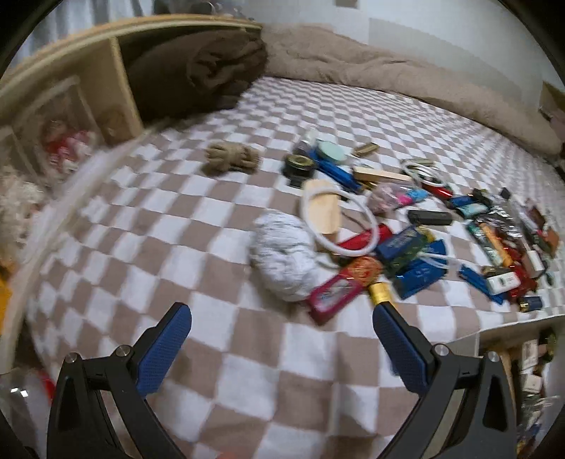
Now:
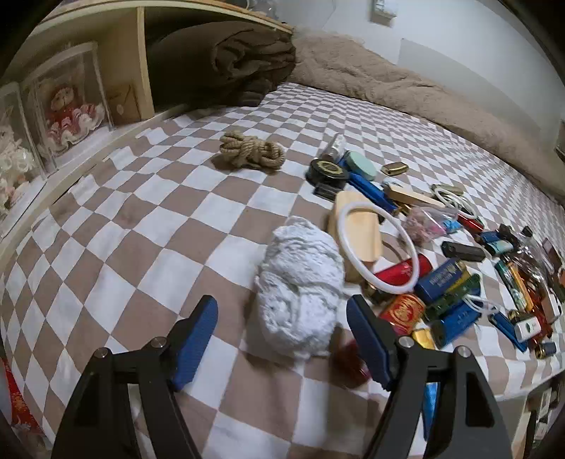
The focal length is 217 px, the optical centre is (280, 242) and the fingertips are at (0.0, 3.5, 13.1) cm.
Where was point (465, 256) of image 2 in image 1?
[430, 221]
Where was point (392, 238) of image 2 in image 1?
[356, 213]
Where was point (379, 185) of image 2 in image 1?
[348, 168]
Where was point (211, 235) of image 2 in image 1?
[209, 230]
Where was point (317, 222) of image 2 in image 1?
[290, 208]
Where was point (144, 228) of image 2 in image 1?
[156, 233]
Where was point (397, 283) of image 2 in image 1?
[355, 248]
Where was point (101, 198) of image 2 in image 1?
[113, 214]
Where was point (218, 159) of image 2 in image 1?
[207, 167]
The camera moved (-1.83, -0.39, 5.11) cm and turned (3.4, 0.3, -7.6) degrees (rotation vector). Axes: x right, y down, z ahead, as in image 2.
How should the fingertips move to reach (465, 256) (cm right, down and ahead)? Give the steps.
Match in image 1: (430, 221)
Lens distortion: too large to triangulate
Depth ≈ 18.3 cm
Right of the camera ≈ 21.5 cm
Down from the camera ≈ 1.6 cm
Offset = (right, down, depth) - fingertips = (21.5, 1.6, 18.3) - (0.0, 3.5, 13.1) = (21.5, -1.9, 5.2) cm
If I closed now, would that point be between the fingertips? no
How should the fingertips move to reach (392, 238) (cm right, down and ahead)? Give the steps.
Match in image 1: (356, 213)
Lens distortion: too large to triangulate
Depth ≈ 19.4 cm
Right of the camera ≈ 11.1 cm
Down from the camera ≈ -0.4 cm
Offset = (right, down, depth) - fingertips = (11.1, -0.4, 19.4) - (0.0, 3.5, 13.1) = (11.1, -3.9, 6.3) cm
If I closed now, would that point be between the fingertips? no
